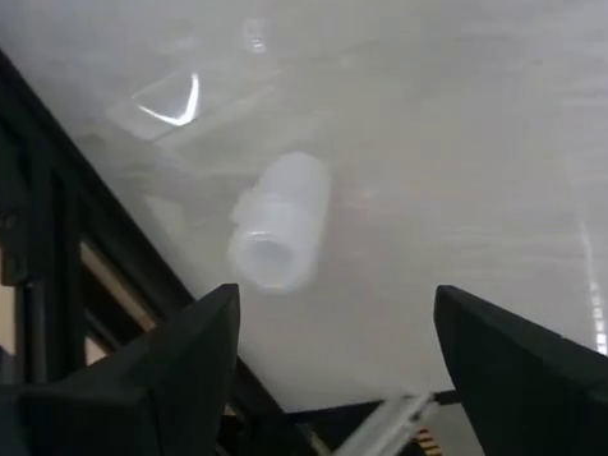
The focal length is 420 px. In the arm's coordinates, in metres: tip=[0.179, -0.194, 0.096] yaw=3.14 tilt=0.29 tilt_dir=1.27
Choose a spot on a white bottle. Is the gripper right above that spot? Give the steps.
White bottle: pixel (279, 213)
Spot straight below the gripper: (342, 135)
Offset right in the image ≈ -0.024 m
Offset up in the image ≈ -0.011 m
Image right, in the arm's axes = (cos(yaw), sin(yaw)) = (cos(3.14), sin(3.14)) = (-1.000, 0.002)
Image up, in the arm's axes = (-sin(yaw), cos(yaw)) = (-0.002, -1.000)
Move = offset right × image right + offset up × image up = -0.024 × (-1.000, 0.002) + (-0.011) × (-0.002, -1.000) = (0.024, 0.011) m
Target = tip + move = (0.179, -0.194) + (0.024, 0.011) = (0.203, -0.183) m
Distance to move = √(0.024² + 0.011²) = 0.026 m
Lined up (within 0.02 m)? 0.026 ≥ 0.02, so no
